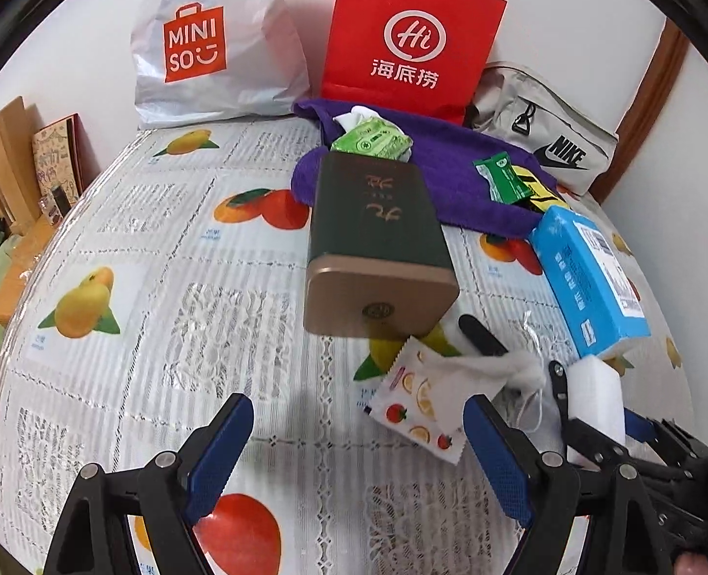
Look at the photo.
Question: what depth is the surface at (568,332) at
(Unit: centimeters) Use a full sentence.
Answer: The surface at (568,332) appears at a camera distance of 23.4 centimeters.

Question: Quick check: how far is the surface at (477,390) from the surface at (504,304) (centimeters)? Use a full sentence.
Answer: Going straight from the surface at (477,390) to the surface at (504,304) covers 10.4 centimeters.

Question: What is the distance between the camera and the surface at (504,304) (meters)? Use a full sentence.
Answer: In camera coordinates, the surface at (504,304) has a depth of 0.235 meters.

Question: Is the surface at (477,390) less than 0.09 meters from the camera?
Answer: No.

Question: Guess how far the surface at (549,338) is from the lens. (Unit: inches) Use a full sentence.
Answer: Seen from the camera, the surface at (549,338) lies at a depth of 8.8 inches.

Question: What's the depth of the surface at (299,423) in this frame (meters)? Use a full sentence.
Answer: The range from the camera to the surface at (299,423) is 0.149 meters.

